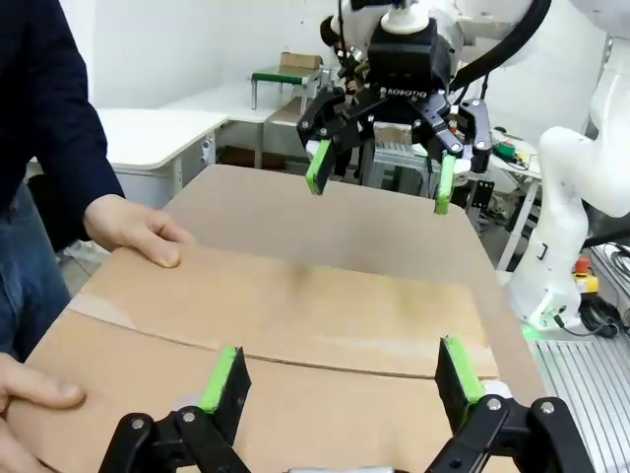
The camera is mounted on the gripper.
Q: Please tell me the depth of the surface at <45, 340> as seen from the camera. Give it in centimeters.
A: Around 21.2 centimeters.
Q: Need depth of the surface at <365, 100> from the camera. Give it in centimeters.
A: Around 27.9 centimeters.
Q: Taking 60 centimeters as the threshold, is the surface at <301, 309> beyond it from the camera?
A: No.
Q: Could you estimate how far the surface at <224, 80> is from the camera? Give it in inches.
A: Around 107.8 inches.
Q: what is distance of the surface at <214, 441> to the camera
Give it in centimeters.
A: Around 9.3 centimeters.
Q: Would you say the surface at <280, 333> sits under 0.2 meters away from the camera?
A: No.
